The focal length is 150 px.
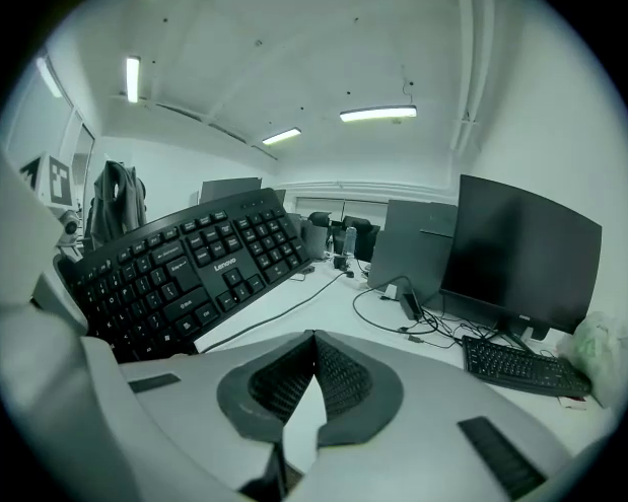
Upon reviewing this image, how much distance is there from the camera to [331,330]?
33.6cm

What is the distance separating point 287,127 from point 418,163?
3.07m

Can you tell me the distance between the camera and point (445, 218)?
56.0 cm

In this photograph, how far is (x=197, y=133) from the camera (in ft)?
8.56

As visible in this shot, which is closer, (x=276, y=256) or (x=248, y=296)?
(x=248, y=296)

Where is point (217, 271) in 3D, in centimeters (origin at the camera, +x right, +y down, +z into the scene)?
(-10.7, 2.2, 15.3)

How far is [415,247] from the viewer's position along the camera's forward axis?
489 mm

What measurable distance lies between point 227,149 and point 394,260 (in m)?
4.68

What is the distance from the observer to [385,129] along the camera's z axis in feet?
8.29

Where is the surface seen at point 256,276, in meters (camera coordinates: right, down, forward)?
(-0.070, 0.030, 0.176)

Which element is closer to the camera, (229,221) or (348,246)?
(229,221)

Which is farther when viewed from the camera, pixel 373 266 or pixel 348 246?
pixel 348 246

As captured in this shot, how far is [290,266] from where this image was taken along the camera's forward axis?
20.8 cm

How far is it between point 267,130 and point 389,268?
14.705 feet

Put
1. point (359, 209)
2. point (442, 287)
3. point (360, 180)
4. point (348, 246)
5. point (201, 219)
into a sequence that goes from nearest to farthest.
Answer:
point (201, 219) → point (442, 287) → point (348, 246) → point (360, 180) → point (359, 209)

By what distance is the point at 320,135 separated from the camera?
130.63 inches

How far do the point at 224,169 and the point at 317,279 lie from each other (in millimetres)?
4256

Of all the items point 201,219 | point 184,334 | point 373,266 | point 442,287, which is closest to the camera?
point 184,334

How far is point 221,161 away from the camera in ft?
10.80

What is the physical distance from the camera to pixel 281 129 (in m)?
3.25

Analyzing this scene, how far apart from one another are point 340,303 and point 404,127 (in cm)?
362.4

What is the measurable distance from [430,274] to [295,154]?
15.609 ft

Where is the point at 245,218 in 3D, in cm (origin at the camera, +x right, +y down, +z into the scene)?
(-9.1, -4.3, 19.0)
